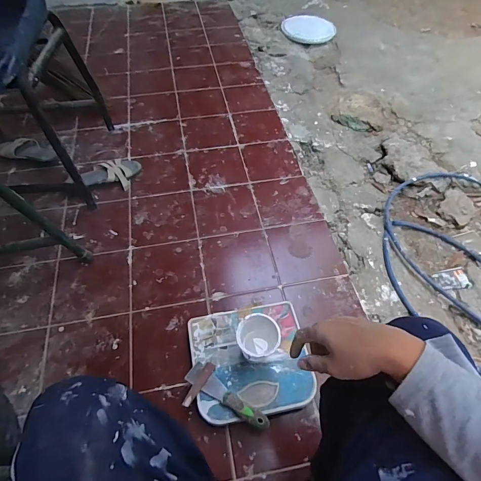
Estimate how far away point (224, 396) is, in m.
0.70
